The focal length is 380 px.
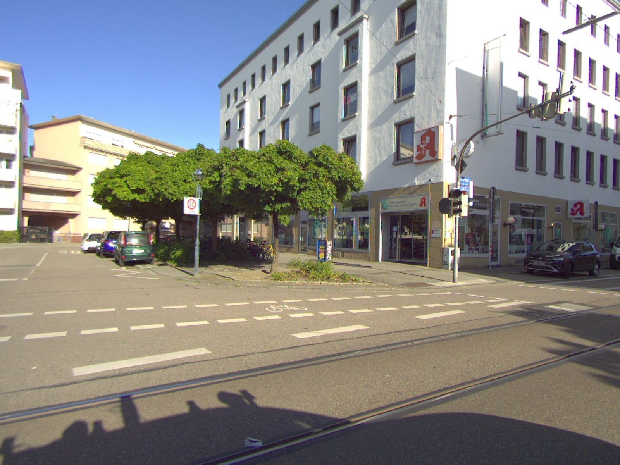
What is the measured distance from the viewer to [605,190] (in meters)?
28.3

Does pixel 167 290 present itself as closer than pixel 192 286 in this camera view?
Yes

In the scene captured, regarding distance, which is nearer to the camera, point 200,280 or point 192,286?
point 192,286

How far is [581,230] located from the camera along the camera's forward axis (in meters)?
26.9

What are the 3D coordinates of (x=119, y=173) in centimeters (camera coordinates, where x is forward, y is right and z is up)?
(2211, -1122, 336)

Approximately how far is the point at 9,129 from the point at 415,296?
4733 centimetres

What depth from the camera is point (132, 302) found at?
7.90 metres

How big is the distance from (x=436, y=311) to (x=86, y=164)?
53078mm

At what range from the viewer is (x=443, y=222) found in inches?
714

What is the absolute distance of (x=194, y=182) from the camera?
1699 centimetres

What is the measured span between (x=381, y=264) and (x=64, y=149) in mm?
49026

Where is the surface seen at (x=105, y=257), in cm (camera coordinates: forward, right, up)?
(2206, -1206, -144)

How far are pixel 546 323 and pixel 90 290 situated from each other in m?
10.3

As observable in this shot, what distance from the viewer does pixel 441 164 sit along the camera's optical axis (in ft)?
59.6

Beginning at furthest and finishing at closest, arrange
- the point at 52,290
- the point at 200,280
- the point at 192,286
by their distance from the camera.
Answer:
the point at 200,280 → the point at 192,286 → the point at 52,290

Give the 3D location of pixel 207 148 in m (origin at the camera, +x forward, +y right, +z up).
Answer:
(18.26, -4.93, 3.89)

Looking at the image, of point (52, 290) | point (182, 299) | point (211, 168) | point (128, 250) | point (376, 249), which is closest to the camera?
point (182, 299)

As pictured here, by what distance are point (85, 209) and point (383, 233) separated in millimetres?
43250

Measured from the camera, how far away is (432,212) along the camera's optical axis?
18463 millimetres

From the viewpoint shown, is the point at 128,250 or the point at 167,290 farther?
the point at 128,250

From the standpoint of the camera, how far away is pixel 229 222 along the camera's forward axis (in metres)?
41.1

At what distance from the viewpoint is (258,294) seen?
387 inches

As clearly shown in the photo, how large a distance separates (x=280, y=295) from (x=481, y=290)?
20.4ft
